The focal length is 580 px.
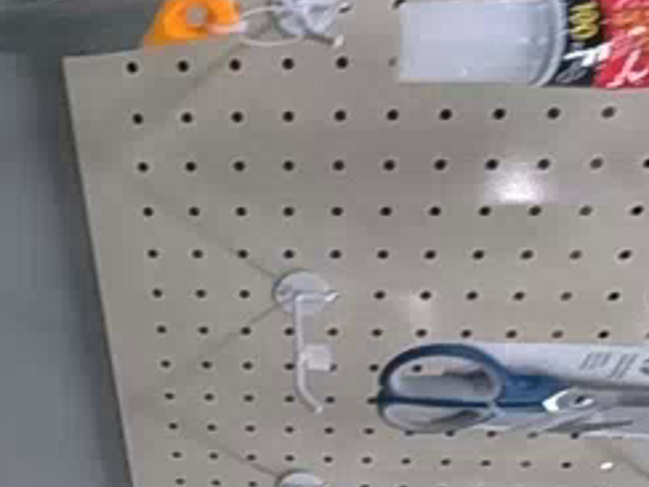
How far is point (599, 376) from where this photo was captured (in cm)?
30.5

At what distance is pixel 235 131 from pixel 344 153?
6.4 cm

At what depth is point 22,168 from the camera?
1.170 feet

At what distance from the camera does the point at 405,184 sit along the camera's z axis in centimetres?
34.7

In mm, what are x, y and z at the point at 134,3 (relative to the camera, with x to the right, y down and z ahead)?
(-75, -95, 217)

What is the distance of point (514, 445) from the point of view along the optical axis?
44.2cm

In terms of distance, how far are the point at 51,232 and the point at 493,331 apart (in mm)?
304

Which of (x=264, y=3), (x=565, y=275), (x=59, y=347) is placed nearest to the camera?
(x=264, y=3)

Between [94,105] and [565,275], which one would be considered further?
[565,275]

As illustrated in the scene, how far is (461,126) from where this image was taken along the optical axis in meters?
0.333

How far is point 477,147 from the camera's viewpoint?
0.339m

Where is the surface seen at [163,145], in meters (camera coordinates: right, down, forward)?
(-0.094, -0.058, 0.327)

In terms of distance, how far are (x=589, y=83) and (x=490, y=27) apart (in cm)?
4.6

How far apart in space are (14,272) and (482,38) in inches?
13.52

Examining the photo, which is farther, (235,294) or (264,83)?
(235,294)

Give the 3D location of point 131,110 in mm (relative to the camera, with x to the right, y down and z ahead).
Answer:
(-110, -76, 317)

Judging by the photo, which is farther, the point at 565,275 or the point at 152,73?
the point at 565,275

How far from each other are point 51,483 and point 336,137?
1.318 feet

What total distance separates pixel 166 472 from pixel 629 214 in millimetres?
368

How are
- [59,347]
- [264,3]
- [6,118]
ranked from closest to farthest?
[264,3] → [6,118] → [59,347]

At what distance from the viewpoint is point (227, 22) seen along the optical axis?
22.5cm

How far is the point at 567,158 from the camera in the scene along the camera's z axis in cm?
34.4

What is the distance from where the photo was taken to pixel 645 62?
230mm
